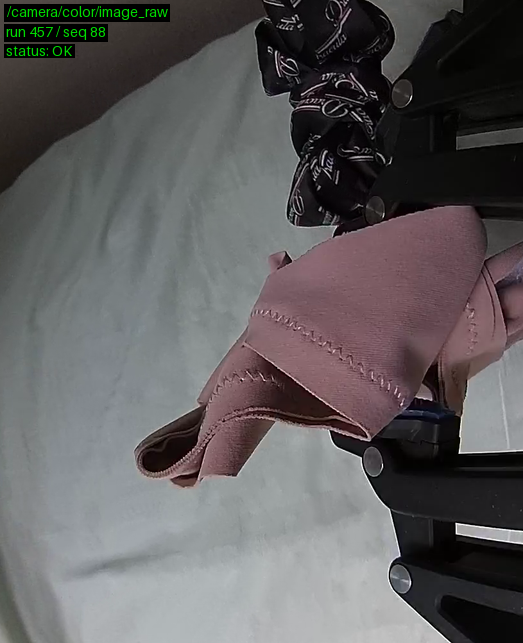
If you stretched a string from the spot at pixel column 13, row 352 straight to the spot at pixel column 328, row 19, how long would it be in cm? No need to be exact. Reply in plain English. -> About 29 cm.
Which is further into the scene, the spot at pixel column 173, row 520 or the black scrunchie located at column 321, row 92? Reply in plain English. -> the spot at pixel column 173, row 520
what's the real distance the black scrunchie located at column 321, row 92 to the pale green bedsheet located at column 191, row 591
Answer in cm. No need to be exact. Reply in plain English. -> I get 26 cm.
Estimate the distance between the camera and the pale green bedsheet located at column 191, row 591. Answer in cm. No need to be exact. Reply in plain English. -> Depth: 19 cm.
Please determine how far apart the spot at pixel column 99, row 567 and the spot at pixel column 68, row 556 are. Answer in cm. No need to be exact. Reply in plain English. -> roughly 3 cm
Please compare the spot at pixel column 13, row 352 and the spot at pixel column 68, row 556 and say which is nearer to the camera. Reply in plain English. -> The spot at pixel column 68, row 556.
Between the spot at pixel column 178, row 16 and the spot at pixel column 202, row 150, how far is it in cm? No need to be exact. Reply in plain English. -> roughly 31 cm
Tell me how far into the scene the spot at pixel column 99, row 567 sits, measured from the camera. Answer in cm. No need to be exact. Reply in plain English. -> 21 cm from the camera.
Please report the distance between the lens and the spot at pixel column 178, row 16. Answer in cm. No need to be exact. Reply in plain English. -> 38 cm, roughly.
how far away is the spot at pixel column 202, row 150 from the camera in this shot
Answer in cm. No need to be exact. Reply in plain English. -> 24 cm from the camera.
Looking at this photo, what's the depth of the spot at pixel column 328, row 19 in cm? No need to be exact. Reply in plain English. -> 10 cm, roughly.
